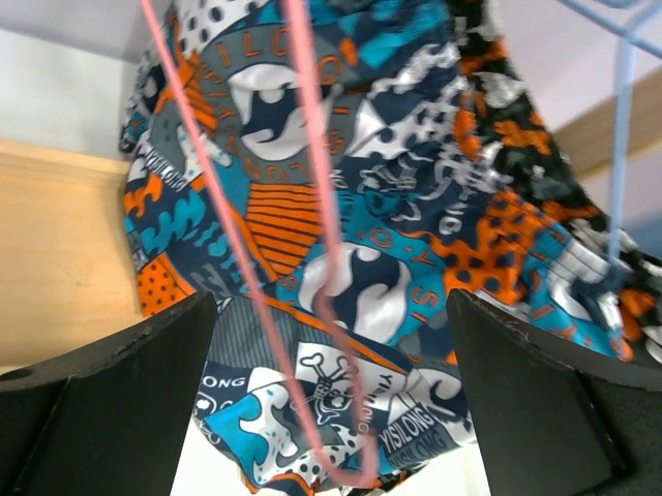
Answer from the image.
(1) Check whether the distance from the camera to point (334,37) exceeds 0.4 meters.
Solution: Nope.
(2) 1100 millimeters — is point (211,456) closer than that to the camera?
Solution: Yep.
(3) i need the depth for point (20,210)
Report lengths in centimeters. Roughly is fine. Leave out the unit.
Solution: 42
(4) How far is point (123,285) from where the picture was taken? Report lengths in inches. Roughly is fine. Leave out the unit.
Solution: 18
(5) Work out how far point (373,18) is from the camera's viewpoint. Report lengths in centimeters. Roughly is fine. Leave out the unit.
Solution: 26
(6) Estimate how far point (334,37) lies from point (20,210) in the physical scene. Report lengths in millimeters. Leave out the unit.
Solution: 375
